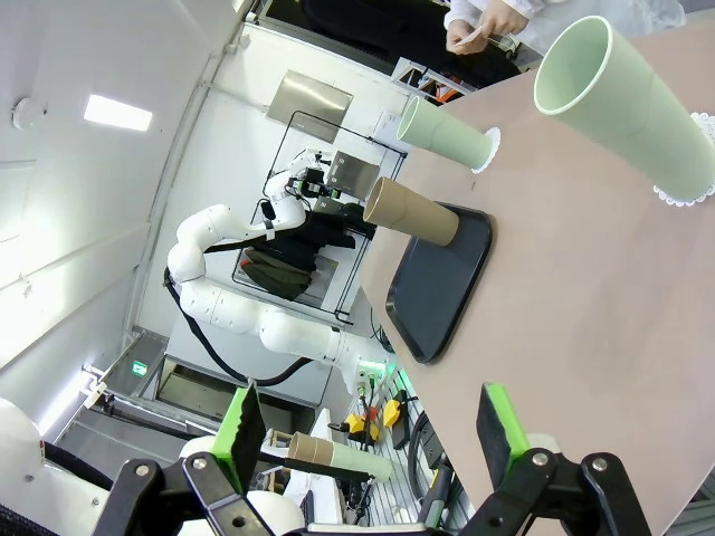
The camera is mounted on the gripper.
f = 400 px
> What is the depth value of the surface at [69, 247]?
Close to 2.4 m.
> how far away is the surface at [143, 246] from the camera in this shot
Its depth is about 4.0 m.
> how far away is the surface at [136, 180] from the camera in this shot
Somewhere near 3.3 m.
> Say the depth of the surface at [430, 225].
0.7 m from the camera.
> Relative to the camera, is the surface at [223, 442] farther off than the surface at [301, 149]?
no
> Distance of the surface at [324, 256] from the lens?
Roughly 4.5 m.
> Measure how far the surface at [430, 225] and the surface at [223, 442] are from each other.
Around 0.6 m, point to point.
